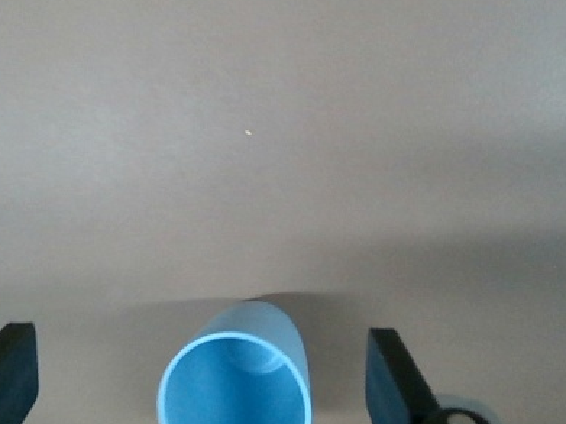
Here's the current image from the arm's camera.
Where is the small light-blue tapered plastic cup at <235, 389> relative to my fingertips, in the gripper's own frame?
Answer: right 0.8 centimetres, down 11.3 centimetres and forward 18.9 centimetres
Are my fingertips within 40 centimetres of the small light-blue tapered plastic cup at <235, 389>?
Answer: yes
